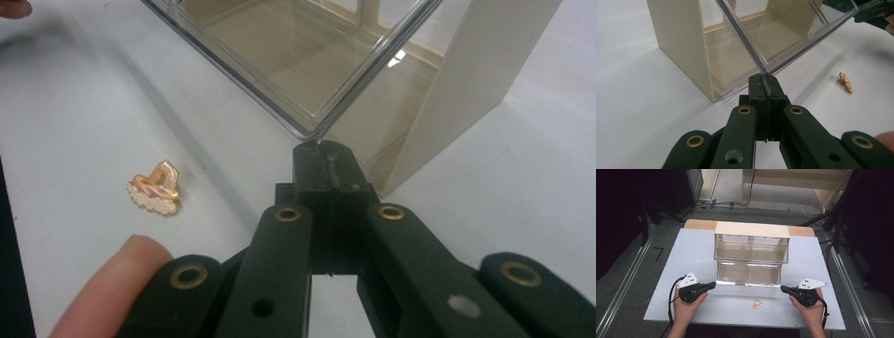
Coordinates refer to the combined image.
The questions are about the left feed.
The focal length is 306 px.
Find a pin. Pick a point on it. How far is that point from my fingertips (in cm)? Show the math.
Where the fingertips would meet: at (321, 192), depth ≈ 11.2 cm
Pin: at (155, 190), depth ≈ 18.0 cm
Forward = object depth - fingertip depth = 18.0 - 11.2 = 6.8 cm
Right of the fingertips ≈ -9.3 cm
Down from the fingertips ≈ 0.4 cm
Total distance = √(forward² + right² + down²) = √(6.8² + (-9.3)² + 0.4²) = 11.5 cm
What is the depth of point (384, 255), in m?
0.064
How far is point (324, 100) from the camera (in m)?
0.225
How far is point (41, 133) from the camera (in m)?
0.230
